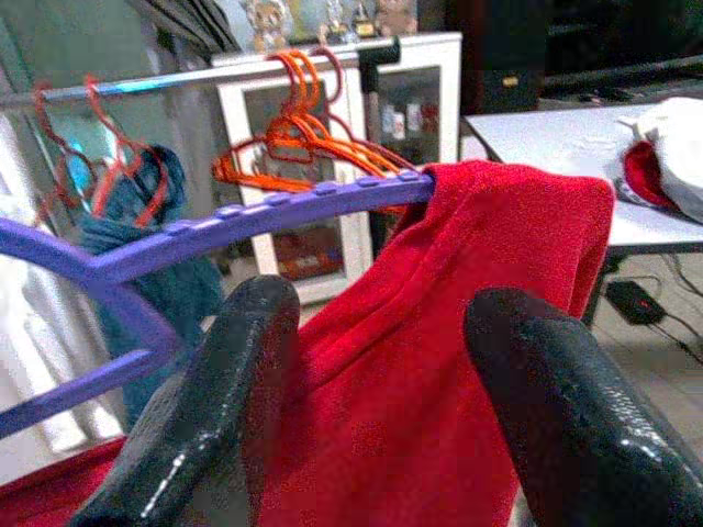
how far is point column 524, row 295 from point column 685, row 152 in real life
(Unit: mm) 615 mm
Check if point column 570, row 152 is closer to camera than point column 376, row 320. no
Seen from the camera, which is farther off, point column 91, row 451 or point column 685, row 152? point column 685, row 152
Depth comparison between point column 456, row 228 and point column 524, row 295: which is farther? point column 456, row 228
distance camera point column 696, row 342
(Unit: mm) 1199 mm
Give an estimate of the distance between point column 570, row 152 and point column 91, row 451. (Unit: mm) 861 mm
